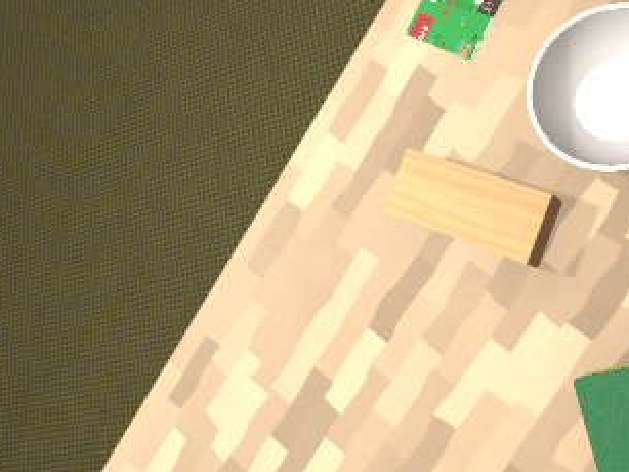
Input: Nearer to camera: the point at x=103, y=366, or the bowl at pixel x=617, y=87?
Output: bowl at pixel x=617, y=87
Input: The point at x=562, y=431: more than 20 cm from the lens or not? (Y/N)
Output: Y.
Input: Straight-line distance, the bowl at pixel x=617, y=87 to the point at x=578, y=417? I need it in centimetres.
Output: 19.5
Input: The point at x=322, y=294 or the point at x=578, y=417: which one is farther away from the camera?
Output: point at x=322, y=294
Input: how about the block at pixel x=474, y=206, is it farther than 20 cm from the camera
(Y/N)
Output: Y.
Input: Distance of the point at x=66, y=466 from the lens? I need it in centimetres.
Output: 169.1
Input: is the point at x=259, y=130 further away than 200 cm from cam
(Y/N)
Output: N.
